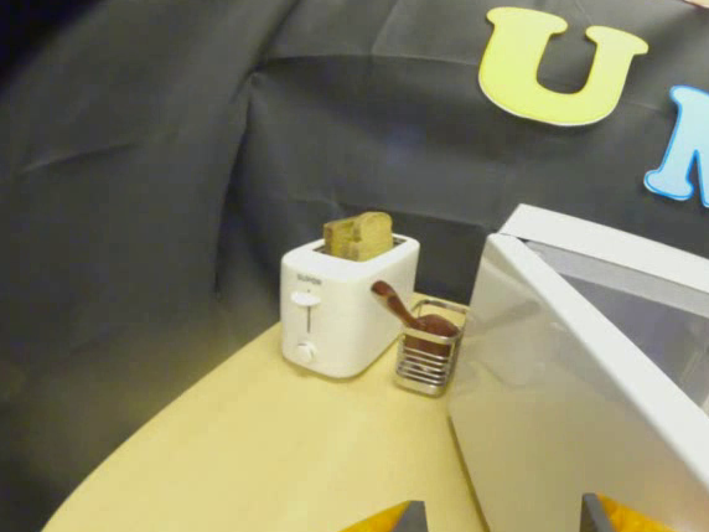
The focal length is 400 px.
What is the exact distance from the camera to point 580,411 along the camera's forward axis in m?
0.163

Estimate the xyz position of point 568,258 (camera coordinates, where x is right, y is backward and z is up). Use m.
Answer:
(0.213, -0.360, 0.014)

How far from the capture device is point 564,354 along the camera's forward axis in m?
0.192

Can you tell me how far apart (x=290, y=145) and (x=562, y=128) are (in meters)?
0.592

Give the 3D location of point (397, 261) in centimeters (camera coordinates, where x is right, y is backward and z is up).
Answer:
(6.1, -56.6, 0.8)

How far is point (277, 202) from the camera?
933mm

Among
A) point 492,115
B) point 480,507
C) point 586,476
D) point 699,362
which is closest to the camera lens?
point 586,476

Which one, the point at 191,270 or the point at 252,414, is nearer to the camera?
the point at 252,414

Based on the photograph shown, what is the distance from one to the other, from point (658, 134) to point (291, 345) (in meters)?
0.849

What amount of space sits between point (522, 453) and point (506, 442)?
0.033 m

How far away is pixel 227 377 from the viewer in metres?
0.519

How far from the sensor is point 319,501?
0.327 m

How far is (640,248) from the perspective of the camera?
44.6 centimetres

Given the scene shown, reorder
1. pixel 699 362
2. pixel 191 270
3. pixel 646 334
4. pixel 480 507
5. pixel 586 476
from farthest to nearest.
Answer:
pixel 191 270 → pixel 646 334 → pixel 699 362 → pixel 480 507 → pixel 586 476

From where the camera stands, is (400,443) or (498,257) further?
(400,443)

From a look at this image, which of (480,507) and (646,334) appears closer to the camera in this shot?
(480,507)

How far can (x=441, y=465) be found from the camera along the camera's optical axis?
0.375m

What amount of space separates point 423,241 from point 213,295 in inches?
20.48

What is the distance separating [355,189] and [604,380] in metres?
0.778

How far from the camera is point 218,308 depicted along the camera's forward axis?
95.4 centimetres

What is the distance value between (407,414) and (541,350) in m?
0.288

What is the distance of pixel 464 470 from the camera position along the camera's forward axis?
14.40 inches

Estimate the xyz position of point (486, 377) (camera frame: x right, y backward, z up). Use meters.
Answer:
(0.115, -0.325, -0.113)
